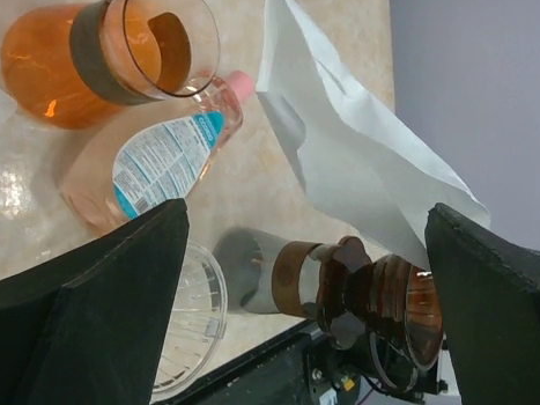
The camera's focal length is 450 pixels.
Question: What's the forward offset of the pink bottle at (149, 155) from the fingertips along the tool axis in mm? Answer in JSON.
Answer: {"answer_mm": 135}

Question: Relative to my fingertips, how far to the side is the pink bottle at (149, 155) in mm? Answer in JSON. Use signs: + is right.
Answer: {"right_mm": -115}

